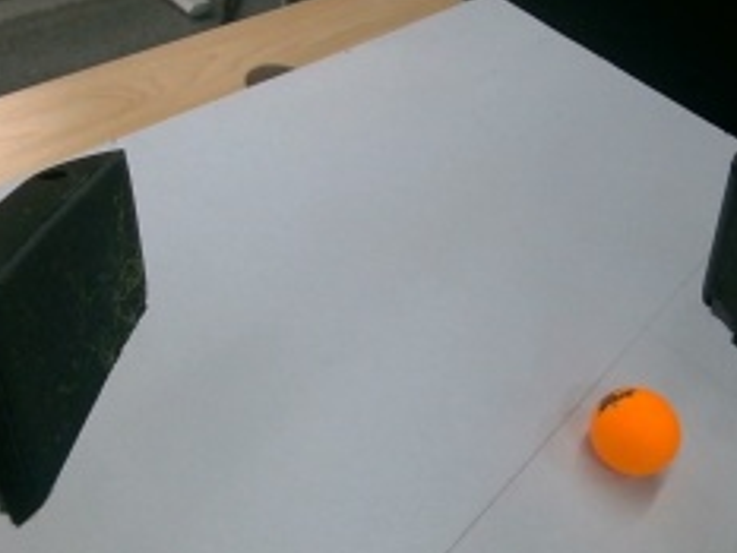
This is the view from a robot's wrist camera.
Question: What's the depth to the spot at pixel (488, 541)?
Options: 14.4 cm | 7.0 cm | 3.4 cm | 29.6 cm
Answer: 29.6 cm

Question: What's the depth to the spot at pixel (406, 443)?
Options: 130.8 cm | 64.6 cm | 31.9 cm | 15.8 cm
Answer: 31.9 cm

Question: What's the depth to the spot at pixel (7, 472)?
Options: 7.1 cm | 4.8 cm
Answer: 7.1 cm

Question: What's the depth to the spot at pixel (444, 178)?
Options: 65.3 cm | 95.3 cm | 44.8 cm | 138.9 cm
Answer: 44.8 cm

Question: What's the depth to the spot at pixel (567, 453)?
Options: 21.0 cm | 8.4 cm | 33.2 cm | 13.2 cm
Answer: 33.2 cm

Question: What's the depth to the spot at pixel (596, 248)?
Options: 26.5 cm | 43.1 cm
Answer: 43.1 cm

